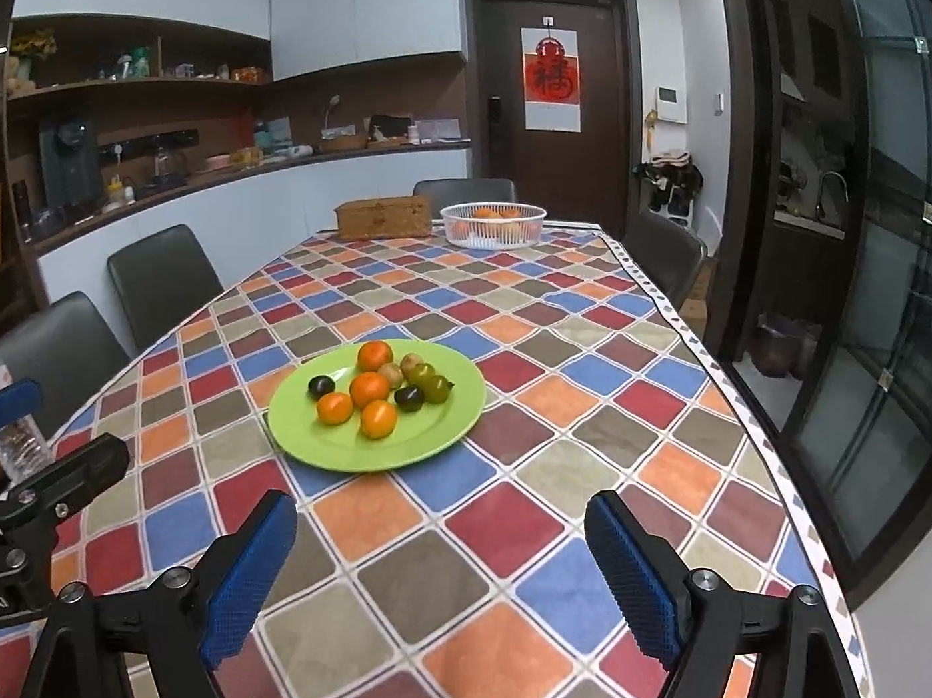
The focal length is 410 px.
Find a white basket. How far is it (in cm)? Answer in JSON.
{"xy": [493, 225], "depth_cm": 87.6}
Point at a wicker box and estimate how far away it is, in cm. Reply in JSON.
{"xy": [383, 216], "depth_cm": 101.9}
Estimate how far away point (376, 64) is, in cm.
165.0
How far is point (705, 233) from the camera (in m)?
1.689
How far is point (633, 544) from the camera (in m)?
0.085
